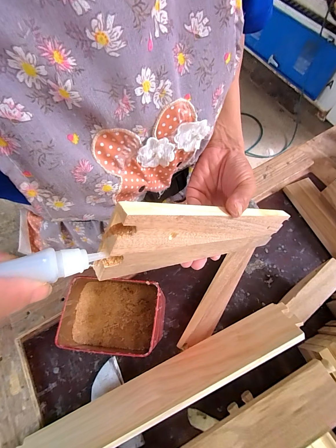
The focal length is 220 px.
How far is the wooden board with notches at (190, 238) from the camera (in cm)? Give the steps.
Edges: (99, 249), (289, 215)
Actual size ≈ 21.1 cm
Size in pixels = √((289 − 99)² + (249 − 215)²) = 193 px
Depth = focal length × actual size / size in pixels = 220 × 21.1 / 193 = 24.1 cm
